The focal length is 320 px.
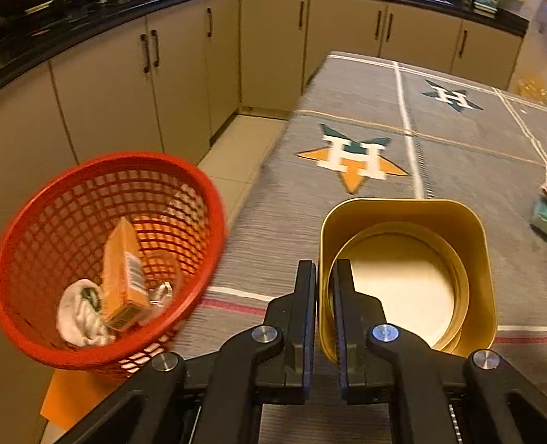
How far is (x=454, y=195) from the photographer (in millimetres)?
259

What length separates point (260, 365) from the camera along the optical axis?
0.253 ft

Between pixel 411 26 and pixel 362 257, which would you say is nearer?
pixel 362 257

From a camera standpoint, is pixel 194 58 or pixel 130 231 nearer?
pixel 130 231

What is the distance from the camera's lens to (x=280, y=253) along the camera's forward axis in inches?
8.38

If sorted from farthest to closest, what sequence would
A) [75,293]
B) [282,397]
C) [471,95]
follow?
[471,95] > [75,293] > [282,397]

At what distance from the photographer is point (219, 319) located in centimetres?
17.9

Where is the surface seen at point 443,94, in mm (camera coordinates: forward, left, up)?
(428, -263, 199)

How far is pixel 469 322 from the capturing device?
0.103 metres

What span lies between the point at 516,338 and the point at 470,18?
1530 mm

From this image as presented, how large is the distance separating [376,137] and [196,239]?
0.210 m

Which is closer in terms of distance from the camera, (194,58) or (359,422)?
(359,422)

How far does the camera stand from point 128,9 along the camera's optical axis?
70.5cm

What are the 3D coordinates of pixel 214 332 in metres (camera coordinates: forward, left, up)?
(0.173, 0.035, -0.062)

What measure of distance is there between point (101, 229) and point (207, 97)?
120.5 cm

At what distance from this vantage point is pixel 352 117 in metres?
0.351

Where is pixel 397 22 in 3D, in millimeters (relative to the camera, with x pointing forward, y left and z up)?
(1199, -546, 913)

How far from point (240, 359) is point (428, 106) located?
0.432 metres

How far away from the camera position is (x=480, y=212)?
0.243 metres

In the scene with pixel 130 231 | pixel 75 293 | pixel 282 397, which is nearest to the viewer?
pixel 282 397

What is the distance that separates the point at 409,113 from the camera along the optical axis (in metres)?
0.372

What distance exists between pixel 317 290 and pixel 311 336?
0.087 feet

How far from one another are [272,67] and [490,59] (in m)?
1.123
